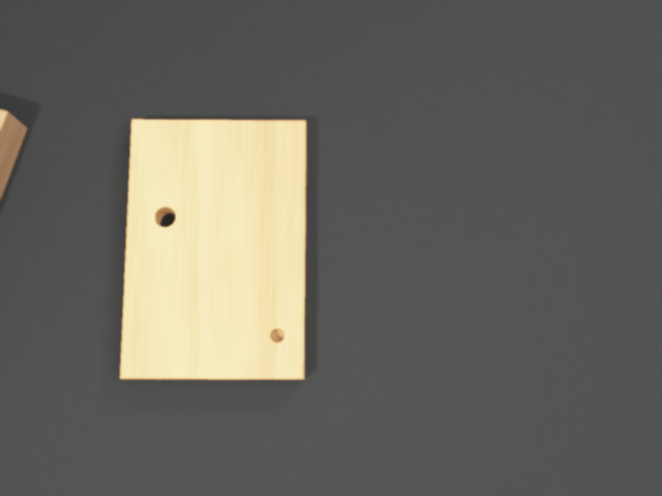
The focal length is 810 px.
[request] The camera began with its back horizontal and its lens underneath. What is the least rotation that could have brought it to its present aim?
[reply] 9 deg
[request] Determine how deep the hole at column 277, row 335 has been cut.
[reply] 0.6 cm
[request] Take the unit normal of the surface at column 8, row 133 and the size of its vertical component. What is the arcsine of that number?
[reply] 0 deg
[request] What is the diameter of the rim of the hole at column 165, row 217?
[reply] 0.8 cm
